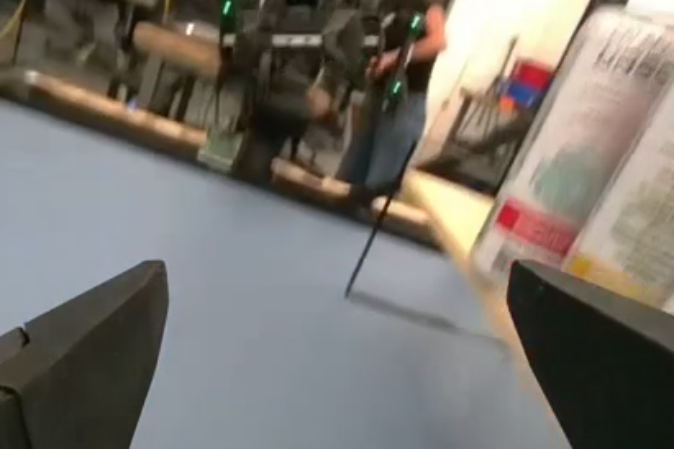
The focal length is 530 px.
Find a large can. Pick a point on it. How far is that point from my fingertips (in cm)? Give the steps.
Where the fingertips would meet: pixel (340, 285), depth: about 11.0 cm
Large can: pixel (622, 58), depth: about 25.9 cm
Forward = object depth - fingertip depth = 25.9 - 11.0 = 14.9 cm
Right of the fingertips: about 15.3 cm
Down from the fingertips: about -8.6 cm
Distance = sqrt(forward^2 + right^2 + down^2) = sqrt(14.9^2 + 15.3^2 + (-8.6)^2) = 23.0 cm
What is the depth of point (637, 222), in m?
0.216
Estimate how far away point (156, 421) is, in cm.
34.1
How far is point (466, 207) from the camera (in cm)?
45.7
